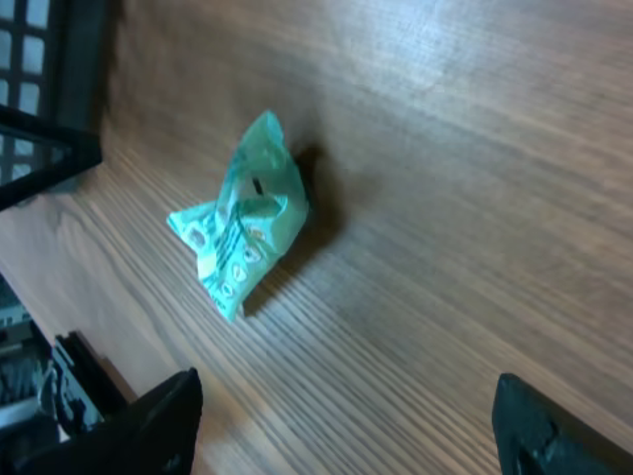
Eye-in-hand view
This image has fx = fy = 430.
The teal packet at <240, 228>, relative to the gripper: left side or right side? Left.
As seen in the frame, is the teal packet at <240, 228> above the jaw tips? Yes.
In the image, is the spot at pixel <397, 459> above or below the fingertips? Below.
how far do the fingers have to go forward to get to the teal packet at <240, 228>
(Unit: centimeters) 13.7 cm.
